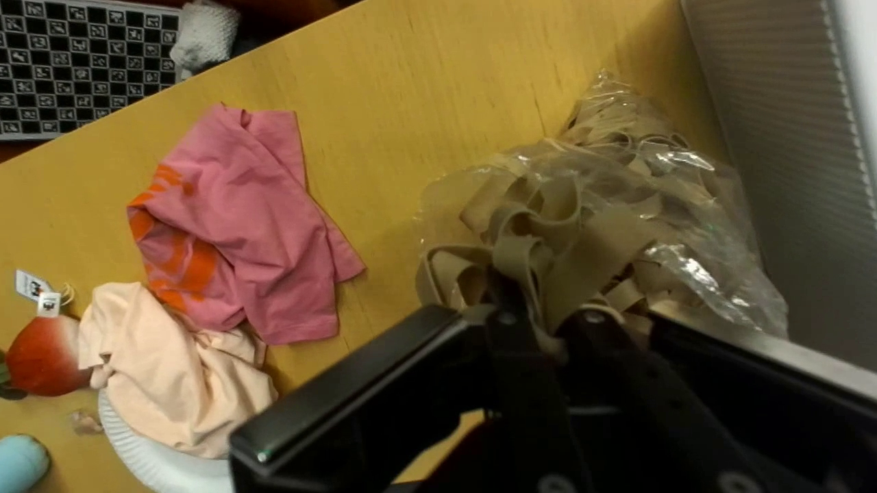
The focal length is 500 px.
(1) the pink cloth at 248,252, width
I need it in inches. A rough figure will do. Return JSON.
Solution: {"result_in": 6}
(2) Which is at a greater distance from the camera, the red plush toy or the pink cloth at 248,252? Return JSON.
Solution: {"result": "red plush toy"}
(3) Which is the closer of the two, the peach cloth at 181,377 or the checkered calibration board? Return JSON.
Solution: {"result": "peach cloth"}
